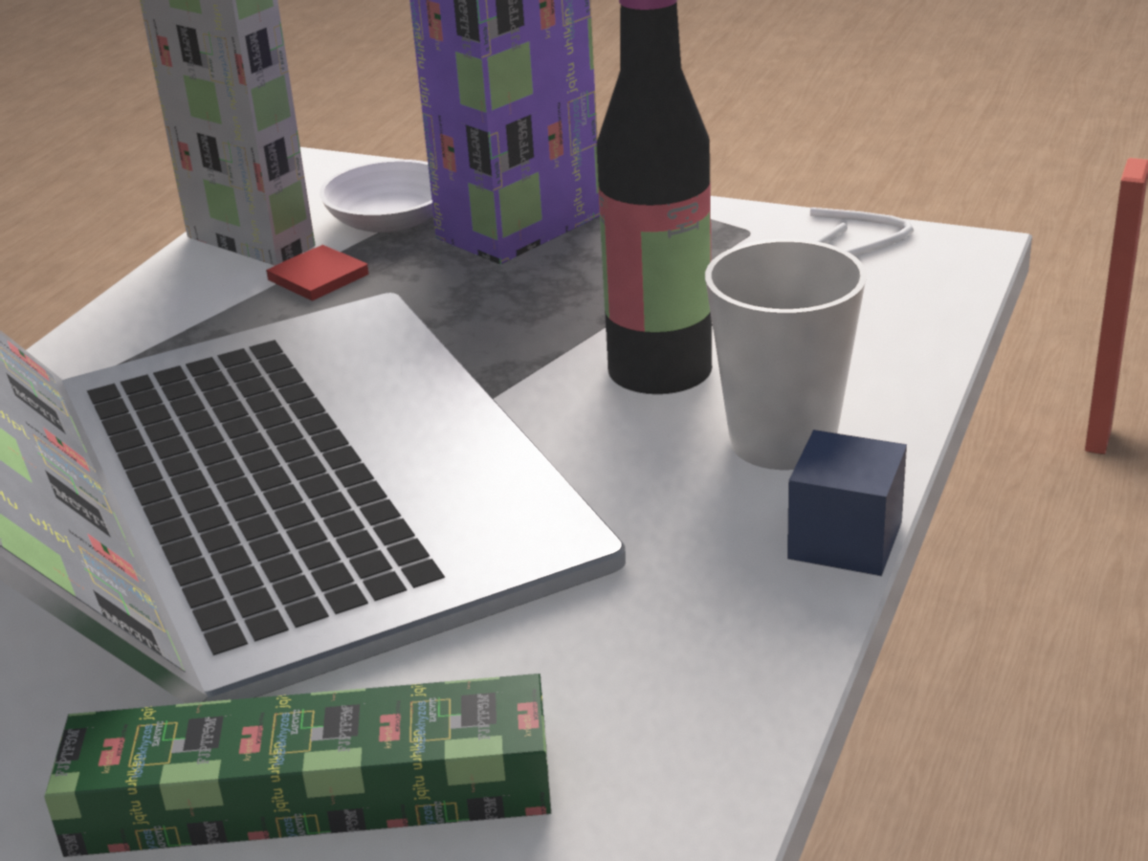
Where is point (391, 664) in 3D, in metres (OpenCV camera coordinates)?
(-0.081, 0.104, 0.728)

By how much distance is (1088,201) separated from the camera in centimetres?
321.8

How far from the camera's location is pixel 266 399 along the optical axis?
2.964ft

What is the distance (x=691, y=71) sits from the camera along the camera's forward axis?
12.955 ft

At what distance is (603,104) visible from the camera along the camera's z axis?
12.453ft

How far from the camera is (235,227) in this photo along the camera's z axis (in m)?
1.080

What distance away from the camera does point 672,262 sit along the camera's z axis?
2.846 feet

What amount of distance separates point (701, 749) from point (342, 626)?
6.84 inches

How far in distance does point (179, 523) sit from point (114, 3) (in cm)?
421.3

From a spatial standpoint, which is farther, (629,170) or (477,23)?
(477,23)

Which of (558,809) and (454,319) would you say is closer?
(558,809)

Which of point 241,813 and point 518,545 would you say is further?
point 518,545

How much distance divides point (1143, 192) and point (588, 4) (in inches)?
57.49

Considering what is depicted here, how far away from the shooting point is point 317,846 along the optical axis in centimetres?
63.9

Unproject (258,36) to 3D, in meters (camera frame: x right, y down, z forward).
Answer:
(-0.193, -0.241, 1.002)

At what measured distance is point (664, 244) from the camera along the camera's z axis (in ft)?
2.825

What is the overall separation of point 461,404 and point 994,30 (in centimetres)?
351.4
